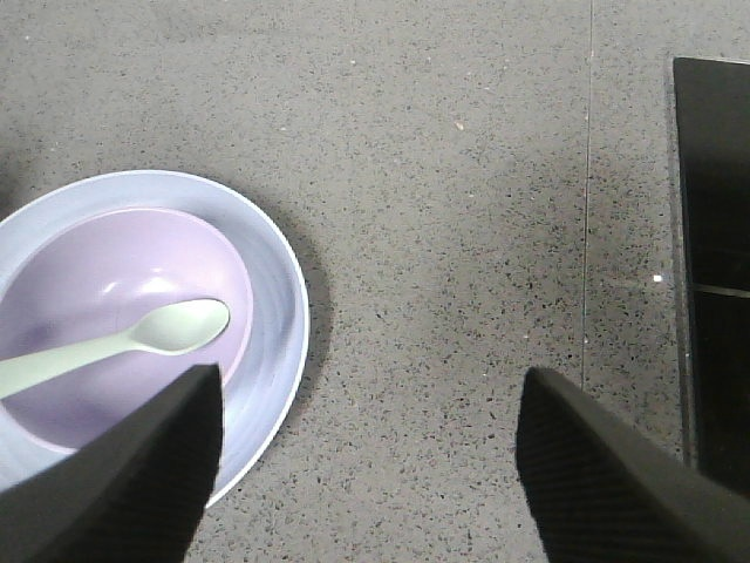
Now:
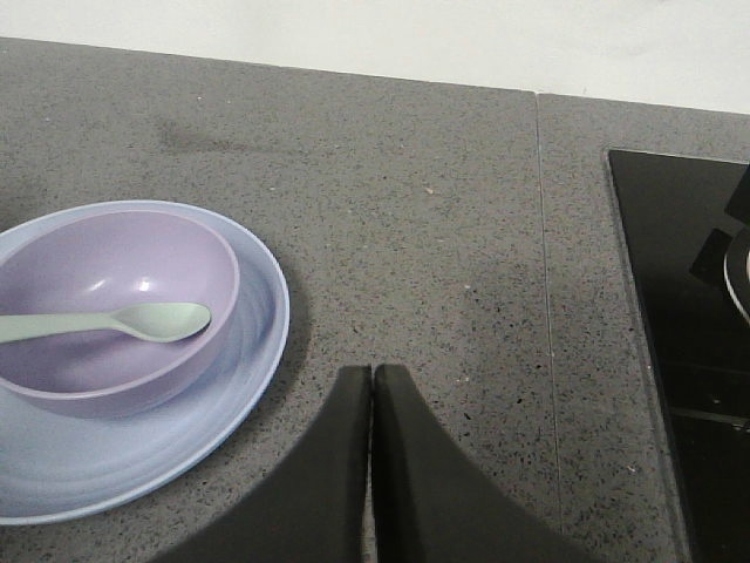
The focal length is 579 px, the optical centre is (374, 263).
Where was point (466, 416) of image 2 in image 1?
[492, 417]
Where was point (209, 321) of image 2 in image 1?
[227, 322]
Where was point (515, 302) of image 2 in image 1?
[549, 275]
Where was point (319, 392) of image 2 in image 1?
[344, 389]
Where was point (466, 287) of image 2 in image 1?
[498, 258]
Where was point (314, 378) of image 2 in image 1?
[338, 373]
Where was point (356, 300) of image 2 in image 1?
[379, 278]
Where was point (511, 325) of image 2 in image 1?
[543, 306]
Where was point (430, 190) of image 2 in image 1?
[460, 124]
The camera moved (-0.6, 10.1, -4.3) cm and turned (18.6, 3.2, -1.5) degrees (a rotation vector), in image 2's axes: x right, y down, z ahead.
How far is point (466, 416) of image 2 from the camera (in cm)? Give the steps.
In image 1: (492, 417)
Lens distortion: small
With the camera's turn undone = (492, 417) rotated by (-18.6, -3.2, 1.5) degrees = (467, 646)
Shift in y = 646 - 416 = 230 px
Pixels from centre = 646 - 263 = 383 px
Depth = (focal length · move down - pixels from centre · move ahead) / shift = (579 · 10.1 - 383 · (-4.3)) / 230 = (5847.9 - (-1646.9)) / 230 = 7494.8 / 230 = 32.6 cm
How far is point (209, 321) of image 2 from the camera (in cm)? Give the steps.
In image 1: (227, 322)
Lens distortion: small
With the camera's turn undone = (227, 322) rotated by (-18.6, -3.2, 1.5) degrees = (172, 524)
Shift in y = 524 - 321 = 203 px
Pixels from centre = 524 - 263 = 261 px
Depth = (focal length · move down - pixels from centre · move ahead) / shift = (579 · 10.1 - 261 · (-4.3)) / 203 = (5847.9 - (-1122.3)) / 203 = 6970.2 / 203 = 34.3 cm
